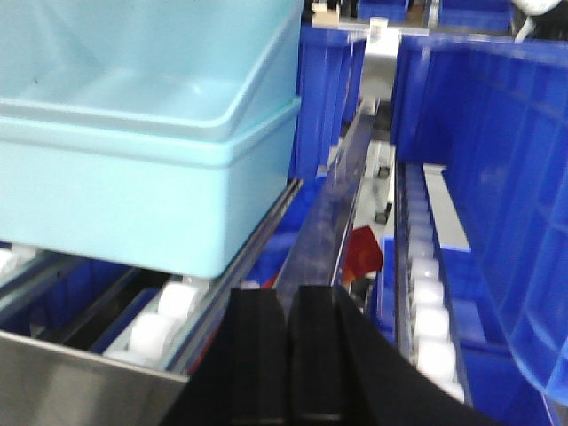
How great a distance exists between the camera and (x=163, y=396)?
0.208m

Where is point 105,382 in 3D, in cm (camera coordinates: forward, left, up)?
(21.3, 8.6, -8.8)

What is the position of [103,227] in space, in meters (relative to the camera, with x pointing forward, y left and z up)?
(0.308, 0.127, -0.020)

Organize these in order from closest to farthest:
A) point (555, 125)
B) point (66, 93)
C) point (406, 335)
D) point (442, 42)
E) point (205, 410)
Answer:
point (205, 410) → point (555, 125) → point (406, 335) → point (66, 93) → point (442, 42)

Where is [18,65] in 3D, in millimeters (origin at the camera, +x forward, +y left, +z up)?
(423, 255, 128)

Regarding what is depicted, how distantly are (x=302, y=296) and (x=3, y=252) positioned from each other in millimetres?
327

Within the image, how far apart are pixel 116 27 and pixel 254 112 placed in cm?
24.6

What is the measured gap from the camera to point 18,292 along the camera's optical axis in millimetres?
326

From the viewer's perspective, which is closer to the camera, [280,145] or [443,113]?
[280,145]

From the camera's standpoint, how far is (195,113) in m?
0.456

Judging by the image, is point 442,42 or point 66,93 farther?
point 442,42

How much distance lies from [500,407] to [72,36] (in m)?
0.970

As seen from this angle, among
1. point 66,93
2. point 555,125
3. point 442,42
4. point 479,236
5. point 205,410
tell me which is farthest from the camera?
point 442,42

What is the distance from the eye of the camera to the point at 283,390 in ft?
0.249

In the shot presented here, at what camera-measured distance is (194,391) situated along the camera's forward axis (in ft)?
0.242

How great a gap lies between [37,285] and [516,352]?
333 millimetres

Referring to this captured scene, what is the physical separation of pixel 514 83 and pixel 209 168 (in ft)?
0.808

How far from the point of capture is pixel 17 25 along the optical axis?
0.417 m

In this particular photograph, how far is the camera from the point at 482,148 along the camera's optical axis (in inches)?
16.47

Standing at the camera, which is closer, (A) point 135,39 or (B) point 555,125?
(B) point 555,125

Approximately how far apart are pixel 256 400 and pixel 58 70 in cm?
48.3

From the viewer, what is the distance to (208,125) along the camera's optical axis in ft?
0.845

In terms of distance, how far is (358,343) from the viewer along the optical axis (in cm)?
8.7
